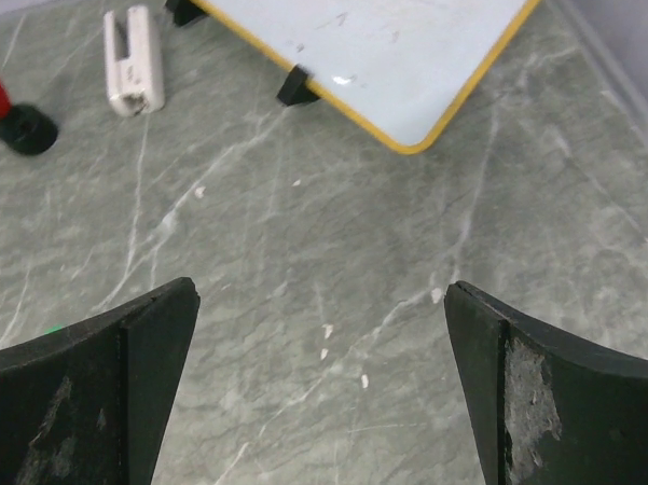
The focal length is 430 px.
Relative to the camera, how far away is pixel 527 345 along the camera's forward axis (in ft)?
0.277

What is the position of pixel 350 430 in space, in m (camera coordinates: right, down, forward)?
(0.017, 0.117, 0.263)

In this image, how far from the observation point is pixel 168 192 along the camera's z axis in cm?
33.6

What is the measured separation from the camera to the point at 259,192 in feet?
1.078

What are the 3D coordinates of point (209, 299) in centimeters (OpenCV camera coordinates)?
(-8.0, 4.0, 30.2)

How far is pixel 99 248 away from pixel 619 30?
19.08 inches

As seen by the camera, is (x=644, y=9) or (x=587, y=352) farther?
(x=644, y=9)

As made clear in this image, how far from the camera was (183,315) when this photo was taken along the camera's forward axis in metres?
0.139

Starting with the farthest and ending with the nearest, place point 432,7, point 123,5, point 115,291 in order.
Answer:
point 123,5 → point 115,291 → point 432,7

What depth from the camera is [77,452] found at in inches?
3.24

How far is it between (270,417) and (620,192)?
0.294m

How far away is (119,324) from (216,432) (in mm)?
195

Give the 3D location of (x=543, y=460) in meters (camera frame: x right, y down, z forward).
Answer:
(0.042, 0.041, 0.079)

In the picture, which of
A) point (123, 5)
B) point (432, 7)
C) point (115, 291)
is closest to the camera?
point (432, 7)

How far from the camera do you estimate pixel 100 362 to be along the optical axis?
91 mm

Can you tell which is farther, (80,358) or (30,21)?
(30,21)

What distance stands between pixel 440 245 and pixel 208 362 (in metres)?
0.179

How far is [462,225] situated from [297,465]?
7.62 inches

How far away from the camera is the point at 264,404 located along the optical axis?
0.898ft

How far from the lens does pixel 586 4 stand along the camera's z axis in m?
0.399

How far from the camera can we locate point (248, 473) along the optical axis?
0.853ft

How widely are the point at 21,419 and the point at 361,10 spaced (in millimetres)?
320

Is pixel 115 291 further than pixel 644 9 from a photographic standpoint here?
No
